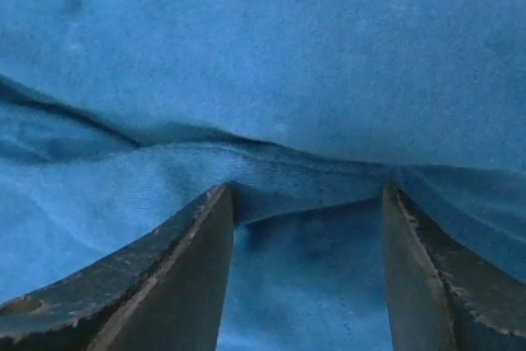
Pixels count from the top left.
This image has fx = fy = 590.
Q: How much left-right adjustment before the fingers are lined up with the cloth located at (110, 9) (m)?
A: 0.043m to the left
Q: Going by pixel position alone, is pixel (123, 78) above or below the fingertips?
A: above
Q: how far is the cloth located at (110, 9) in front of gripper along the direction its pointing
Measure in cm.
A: 2.4cm
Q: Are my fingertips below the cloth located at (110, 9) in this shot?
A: yes
